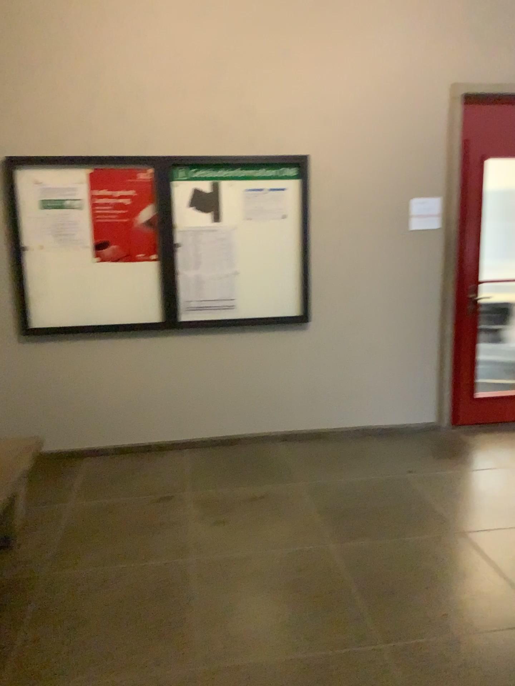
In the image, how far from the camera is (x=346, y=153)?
3.84 m

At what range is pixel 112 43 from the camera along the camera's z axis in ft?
11.6

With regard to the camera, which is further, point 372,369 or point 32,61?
point 372,369

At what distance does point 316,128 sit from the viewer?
3.79m

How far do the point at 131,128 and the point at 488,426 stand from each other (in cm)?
330

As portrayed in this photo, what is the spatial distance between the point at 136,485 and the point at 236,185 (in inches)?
79.8

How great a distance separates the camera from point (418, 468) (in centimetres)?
355

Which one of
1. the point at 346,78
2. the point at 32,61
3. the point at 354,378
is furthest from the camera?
the point at 354,378

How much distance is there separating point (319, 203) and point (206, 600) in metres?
2.59

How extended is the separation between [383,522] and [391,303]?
169cm

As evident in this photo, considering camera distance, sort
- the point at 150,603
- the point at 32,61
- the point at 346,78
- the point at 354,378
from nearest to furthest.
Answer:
the point at 150,603 < the point at 32,61 < the point at 346,78 < the point at 354,378

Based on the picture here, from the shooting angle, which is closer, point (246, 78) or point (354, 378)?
point (246, 78)

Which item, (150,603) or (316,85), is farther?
(316,85)

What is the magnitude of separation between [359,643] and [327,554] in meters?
0.58

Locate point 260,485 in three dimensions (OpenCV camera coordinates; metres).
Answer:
(0.02, 0.90, 3.40)

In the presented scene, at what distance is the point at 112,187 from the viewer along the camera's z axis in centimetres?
369

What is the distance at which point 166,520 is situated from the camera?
3.00 metres

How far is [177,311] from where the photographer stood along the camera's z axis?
3877 mm

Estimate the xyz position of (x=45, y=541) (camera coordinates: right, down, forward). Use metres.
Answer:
(-1.05, 1.02, 2.82)

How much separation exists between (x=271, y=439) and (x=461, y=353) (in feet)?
5.07

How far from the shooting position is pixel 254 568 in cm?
256

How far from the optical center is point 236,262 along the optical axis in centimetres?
388

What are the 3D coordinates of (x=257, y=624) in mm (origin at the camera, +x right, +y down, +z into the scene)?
(4, 1116, 2193)
